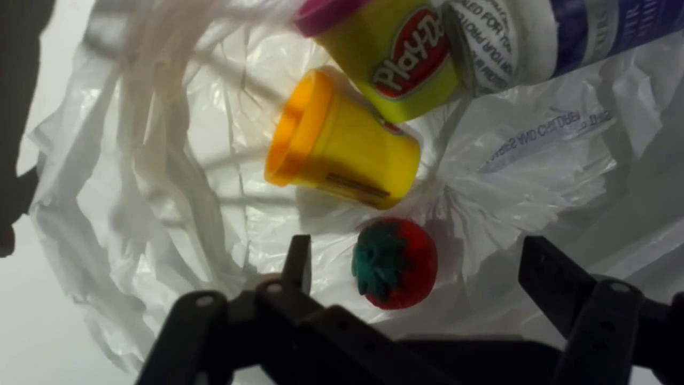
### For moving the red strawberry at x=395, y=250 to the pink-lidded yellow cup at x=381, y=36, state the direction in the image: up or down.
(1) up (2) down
(1) up

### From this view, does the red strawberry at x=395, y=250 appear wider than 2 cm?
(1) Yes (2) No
(1) Yes

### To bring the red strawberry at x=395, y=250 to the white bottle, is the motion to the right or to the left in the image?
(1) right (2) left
(1) right

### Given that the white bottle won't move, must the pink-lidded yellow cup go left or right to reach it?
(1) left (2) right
(2) right

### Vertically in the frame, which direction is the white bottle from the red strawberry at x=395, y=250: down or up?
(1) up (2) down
(1) up

